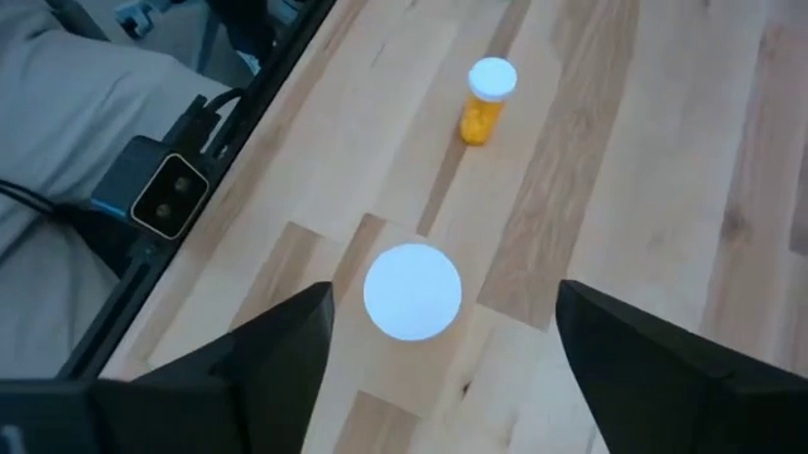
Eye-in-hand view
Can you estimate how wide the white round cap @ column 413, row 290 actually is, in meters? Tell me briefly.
Probably around 0.045m.

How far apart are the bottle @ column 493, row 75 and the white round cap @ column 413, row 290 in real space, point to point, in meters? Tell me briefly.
Close to 0.132m.

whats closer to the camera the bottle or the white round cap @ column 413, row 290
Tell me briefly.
The white round cap is closest.

